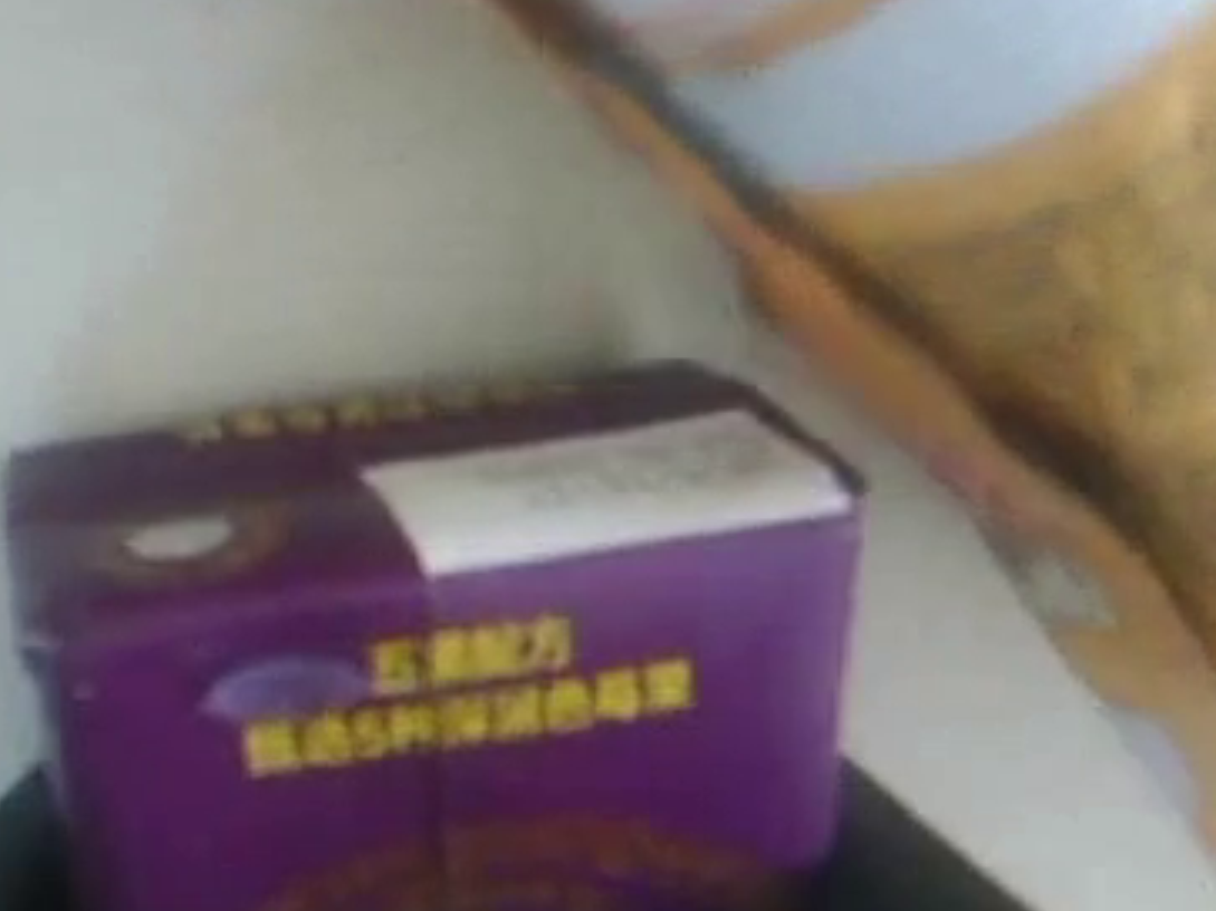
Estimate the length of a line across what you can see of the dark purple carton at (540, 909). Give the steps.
Physical span ~ 4.5 cm
Opposite edges: (82, 909), (798, 909)
Apparent span = 798 - 82 = 716 px
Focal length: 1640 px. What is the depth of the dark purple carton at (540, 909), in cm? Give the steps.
Depth = focal length * physical span / apparent span = 1640 * 4.5 / 716 = 10.3 cm
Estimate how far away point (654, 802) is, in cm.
10.0
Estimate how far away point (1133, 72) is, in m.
0.073
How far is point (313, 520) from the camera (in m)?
0.096
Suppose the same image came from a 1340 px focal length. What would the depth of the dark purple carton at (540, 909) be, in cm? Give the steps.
Depth = focal length * physical span / apparent span = 1340 * 4.5 / 716 = 8.4 cm
